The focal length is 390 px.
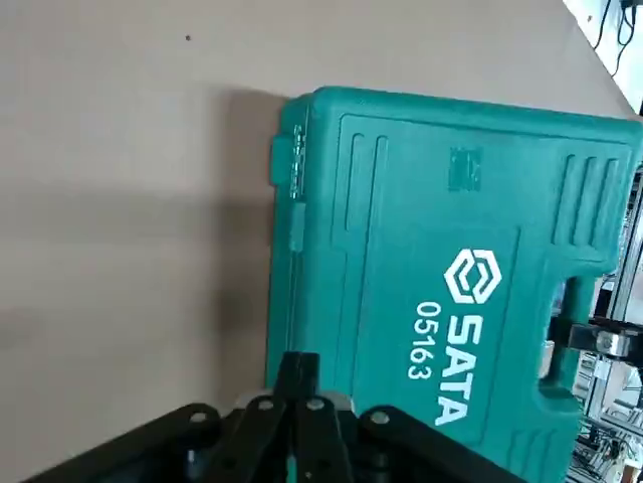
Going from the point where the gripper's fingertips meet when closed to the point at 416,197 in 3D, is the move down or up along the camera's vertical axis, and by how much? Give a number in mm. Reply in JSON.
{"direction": "up", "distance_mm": 79}

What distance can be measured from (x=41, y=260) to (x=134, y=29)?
146 mm

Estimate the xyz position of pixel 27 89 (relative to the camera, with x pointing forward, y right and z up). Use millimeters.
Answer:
(203, -155, 83)

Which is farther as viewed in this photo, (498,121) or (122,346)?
(122,346)

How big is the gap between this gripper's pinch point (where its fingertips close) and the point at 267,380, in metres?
0.198

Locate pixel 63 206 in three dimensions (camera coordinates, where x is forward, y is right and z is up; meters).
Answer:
(0.224, -0.150, 0.023)

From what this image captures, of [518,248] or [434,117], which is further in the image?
[518,248]

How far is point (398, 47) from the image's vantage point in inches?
15.37

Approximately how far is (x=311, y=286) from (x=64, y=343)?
15.8cm

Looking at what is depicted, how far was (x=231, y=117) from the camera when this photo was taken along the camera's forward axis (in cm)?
28.4

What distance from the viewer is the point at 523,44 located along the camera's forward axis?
1.892ft

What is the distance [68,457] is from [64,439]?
0.047 feet

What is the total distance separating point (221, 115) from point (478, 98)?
38.3 centimetres

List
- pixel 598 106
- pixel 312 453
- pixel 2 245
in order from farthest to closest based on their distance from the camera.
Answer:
pixel 598 106 > pixel 2 245 > pixel 312 453

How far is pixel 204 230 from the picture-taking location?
28.6cm

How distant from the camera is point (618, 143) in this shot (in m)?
0.249

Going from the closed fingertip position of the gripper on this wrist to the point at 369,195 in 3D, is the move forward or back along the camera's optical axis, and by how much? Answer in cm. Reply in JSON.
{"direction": "forward", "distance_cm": 5.9}

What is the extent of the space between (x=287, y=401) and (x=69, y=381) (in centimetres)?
20.1

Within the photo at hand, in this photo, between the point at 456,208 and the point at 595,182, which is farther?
the point at 595,182

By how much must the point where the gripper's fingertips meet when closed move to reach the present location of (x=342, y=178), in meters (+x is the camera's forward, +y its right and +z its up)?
(0.055, 0.018, 0.088)

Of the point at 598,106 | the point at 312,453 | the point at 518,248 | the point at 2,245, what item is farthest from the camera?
the point at 598,106

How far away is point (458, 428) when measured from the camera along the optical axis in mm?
268

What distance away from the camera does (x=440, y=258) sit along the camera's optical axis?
23.5 cm

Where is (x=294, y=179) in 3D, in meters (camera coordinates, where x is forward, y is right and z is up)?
(0.228, -0.017, 0.039)

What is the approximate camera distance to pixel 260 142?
30.5cm

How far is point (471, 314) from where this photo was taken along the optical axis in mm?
252

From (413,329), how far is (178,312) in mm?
168
